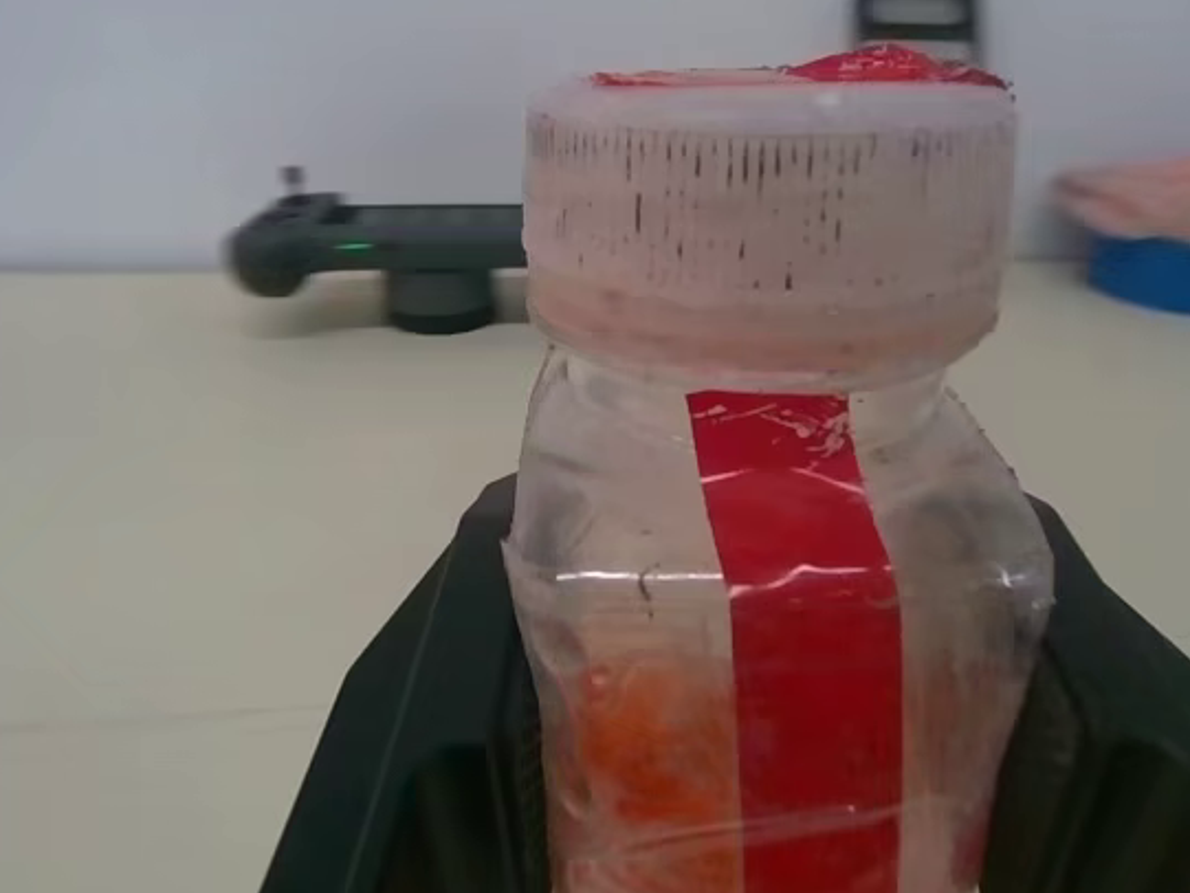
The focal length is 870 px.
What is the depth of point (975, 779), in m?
0.065
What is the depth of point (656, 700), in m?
0.060
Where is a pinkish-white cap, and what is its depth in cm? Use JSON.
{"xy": [762, 221], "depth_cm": 5.8}
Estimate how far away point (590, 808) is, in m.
0.065
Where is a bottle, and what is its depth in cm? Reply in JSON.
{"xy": [777, 557], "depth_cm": 5.9}
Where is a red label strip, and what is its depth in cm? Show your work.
Position in the image: (817, 612)
Opposite edges: (736, 665), (900, 646)
Size in the image = √((900 − 736)² + (665 − 646)²) = 165 px
Real size ≈ 1.1 cm
Distance = focal length × real size / size in the image = 870 × 1.1 / 165 = 5.8 cm
